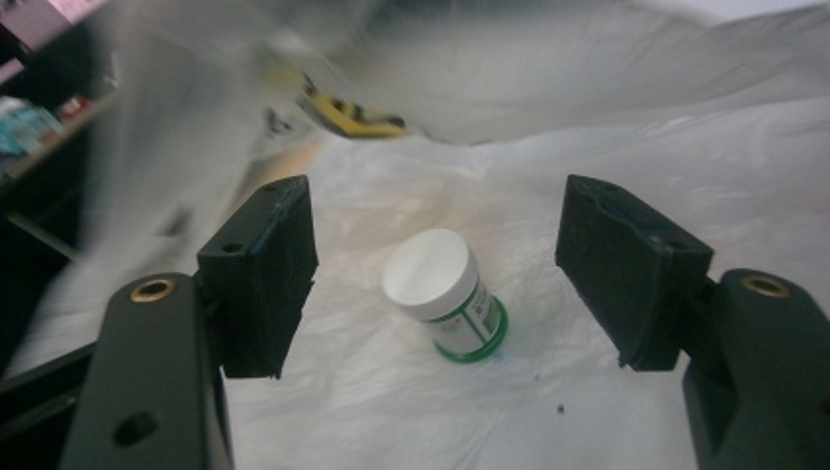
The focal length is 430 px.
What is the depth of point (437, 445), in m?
0.18
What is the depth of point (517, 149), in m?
0.29
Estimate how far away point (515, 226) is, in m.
0.24
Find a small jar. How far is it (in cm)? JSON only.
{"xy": [433, 286], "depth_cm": 17.0}
